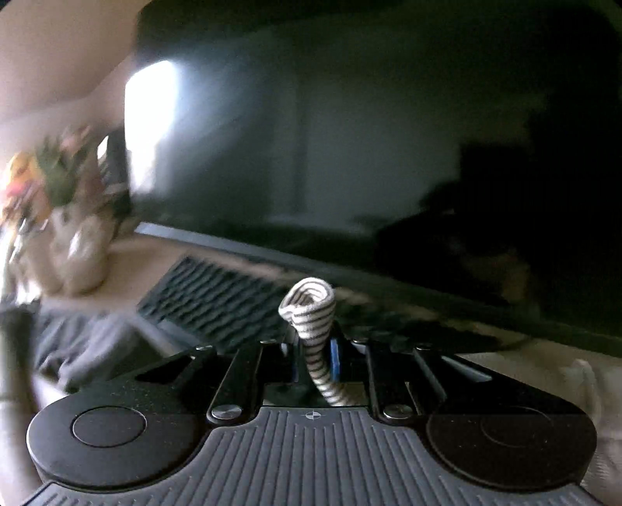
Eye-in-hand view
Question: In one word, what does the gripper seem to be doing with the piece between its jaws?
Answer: Holding

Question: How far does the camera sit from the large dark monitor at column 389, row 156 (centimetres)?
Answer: 22.6 centimeters

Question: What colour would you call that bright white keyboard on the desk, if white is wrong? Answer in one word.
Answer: Black

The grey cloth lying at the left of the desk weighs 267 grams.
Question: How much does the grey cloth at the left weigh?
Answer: 267 grams

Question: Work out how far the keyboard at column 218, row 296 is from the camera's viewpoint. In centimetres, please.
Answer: 35.0 centimeters

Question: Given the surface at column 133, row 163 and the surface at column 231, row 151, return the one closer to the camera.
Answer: the surface at column 231, row 151

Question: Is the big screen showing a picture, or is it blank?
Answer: The screen is blank and dark, with only reflections on it.

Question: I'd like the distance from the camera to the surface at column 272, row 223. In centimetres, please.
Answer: 31.4 centimeters

